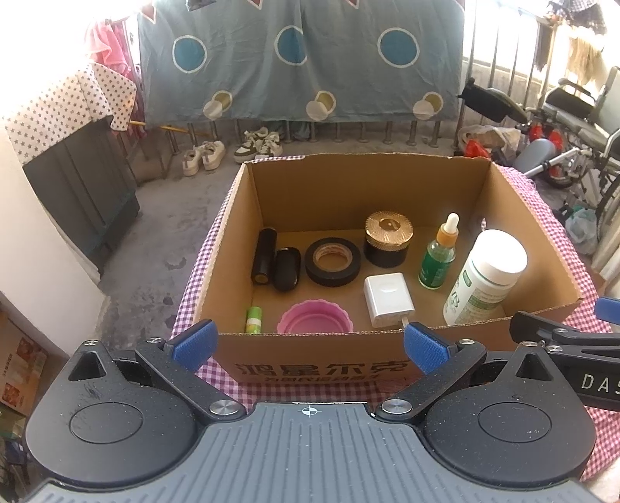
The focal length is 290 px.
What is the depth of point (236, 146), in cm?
151.5
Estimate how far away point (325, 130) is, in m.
1.490
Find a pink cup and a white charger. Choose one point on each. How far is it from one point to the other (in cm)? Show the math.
Pink cup: at (316, 318), depth ≈ 27.6 cm
White charger: at (388, 298), depth ≈ 26.8 cm
Difference across the image ≈ 7.1 cm
Depth difference = 27.6 - 26.8 = 0.8 cm
Distance = √(difference across the image² + depth difference²) = √(7.1² + 0.8²) = 7.1 cm
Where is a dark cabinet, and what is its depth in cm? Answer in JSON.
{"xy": [81, 186], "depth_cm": 76.5}
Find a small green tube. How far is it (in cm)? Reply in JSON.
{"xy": [254, 319], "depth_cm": 27.5}
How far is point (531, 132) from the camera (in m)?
1.051
